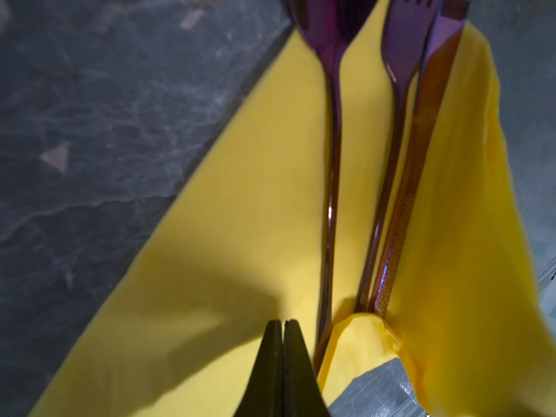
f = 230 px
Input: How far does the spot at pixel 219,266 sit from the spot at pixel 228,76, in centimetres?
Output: Straight line: 5.4 centimetres.
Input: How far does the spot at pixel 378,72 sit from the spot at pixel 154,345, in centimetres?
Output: Straight line: 11.7 centimetres.
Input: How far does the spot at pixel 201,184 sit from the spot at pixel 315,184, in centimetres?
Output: Straight line: 4.1 centimetres.
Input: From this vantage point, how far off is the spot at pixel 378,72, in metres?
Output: About 0.083 metres.
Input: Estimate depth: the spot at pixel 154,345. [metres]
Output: Around 0.078 metres.
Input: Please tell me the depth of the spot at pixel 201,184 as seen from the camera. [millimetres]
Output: Approximately 67 millimetres.
